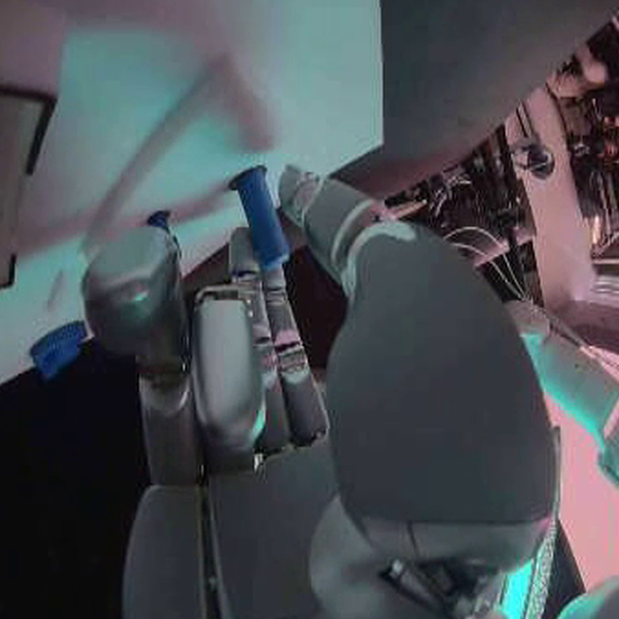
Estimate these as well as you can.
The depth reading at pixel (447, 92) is 140 mm.
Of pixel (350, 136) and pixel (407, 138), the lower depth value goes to pixel (350, 136).
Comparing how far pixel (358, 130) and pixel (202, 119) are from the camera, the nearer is pixel (202, 119).
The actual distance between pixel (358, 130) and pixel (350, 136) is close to 6 mm.
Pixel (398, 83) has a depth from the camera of 113 mm.
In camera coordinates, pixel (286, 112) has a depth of 98 mm.
